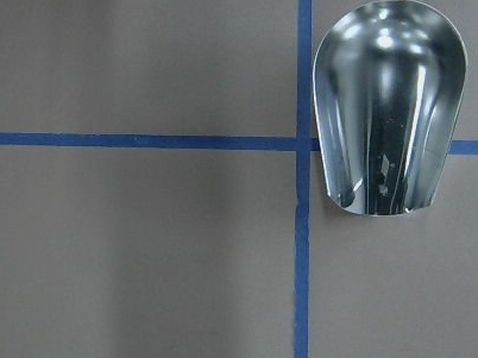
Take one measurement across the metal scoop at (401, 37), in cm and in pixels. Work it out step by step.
Real size ≈ 8.3 cm
Opposite edges: (334, 26), (464, 49)
Size in the image = √((464 - 334)² + (49 - 26)²) = 132 px
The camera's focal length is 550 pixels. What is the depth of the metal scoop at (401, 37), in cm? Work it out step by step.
Distance from the camera = focal length · real size / size in the image = 550 · 8.3 / 132 = 34.6 cm
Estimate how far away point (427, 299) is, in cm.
38.1
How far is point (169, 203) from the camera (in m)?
0.42
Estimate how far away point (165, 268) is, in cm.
41.1
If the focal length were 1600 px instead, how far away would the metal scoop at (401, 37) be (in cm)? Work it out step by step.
Distance from the camera = focal length · real size / size in the image = 1600 · 8.3 / 132 = 100.6 cm
